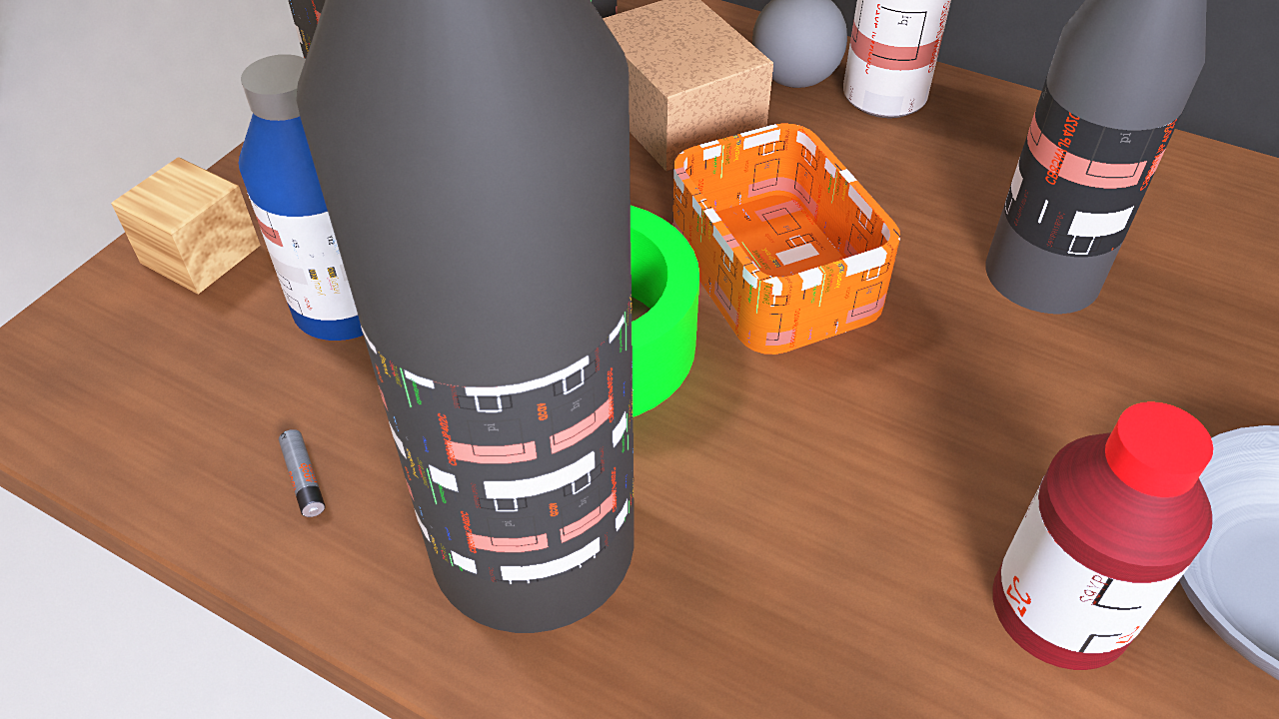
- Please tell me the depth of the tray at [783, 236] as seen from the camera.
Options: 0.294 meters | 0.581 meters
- 0.581 meters
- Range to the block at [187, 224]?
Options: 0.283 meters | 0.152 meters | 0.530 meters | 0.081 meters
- 0.530 meters
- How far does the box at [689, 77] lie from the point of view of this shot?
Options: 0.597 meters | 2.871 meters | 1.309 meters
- 0.597 meters
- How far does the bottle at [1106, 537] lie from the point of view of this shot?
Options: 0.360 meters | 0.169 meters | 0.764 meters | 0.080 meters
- 0.360 meters
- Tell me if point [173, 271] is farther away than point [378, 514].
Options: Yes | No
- Yes
